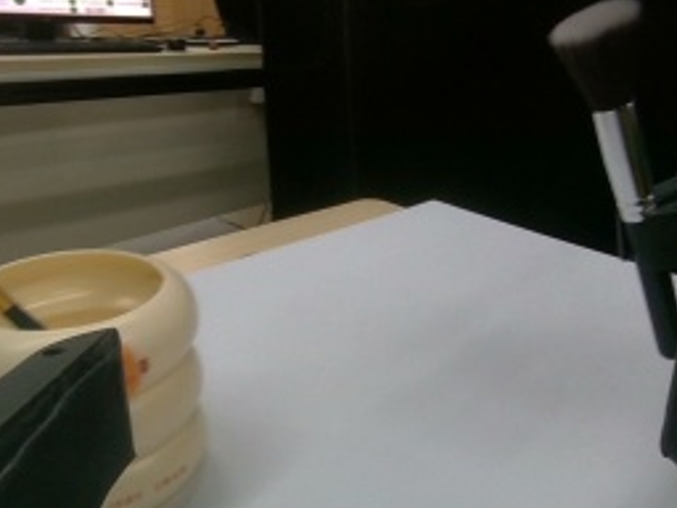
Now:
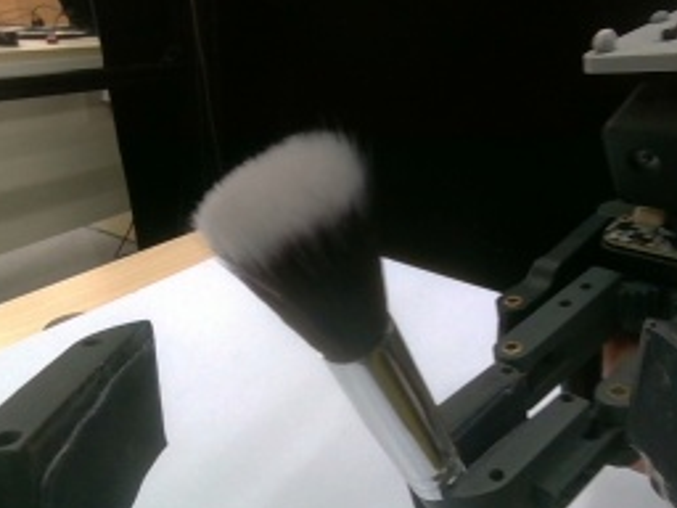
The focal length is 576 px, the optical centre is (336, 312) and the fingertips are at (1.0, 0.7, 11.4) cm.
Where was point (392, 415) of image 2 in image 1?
[622, 152]
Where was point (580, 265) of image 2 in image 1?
out of view
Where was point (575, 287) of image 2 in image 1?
out of view
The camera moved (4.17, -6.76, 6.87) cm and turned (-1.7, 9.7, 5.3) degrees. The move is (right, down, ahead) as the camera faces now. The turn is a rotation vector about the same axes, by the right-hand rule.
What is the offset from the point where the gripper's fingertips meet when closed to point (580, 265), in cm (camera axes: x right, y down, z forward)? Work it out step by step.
Match in image 1: out of view, so can't triangulate
Estimated depth ≈ 18.3 cm
Right of the camera = (x - centre x) * depth / focal length = (580 - 336) * 18.3 / 576 = 7.8 cm
Down from the camera = (y - centre y) * depth / focal length = (265 - 312) * 18.3 / 576 = -1.5 cm
From the fingertips = (right, down, depth) - fingertips = (7.8, -1.5, 18.3) - (1.0, 0.7, 11.4) = (6.8, -2.2, 6.9) cm
Between the fingers? no
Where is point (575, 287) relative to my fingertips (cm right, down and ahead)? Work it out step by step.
Match in image 1: out of view, so can't triangulate
Estimated depth ≈ 17.1 cm
Right of the camera = (x - centre x) * depth / focal length = (575 - 336) * 17.1 / 576 = 7.1 cm
Down from the camera = (y - centre y) * depth / focal length = (287 - 312) * 17.1 / 576 = -0.7 cm
From the fingertips = (right, down, depth) - fingertips = (7.1, -0.7, 17.1) - (1.0, 0.7, 11.4) = (6.1, -1.4, 5.7) cm
Between the fingers? no
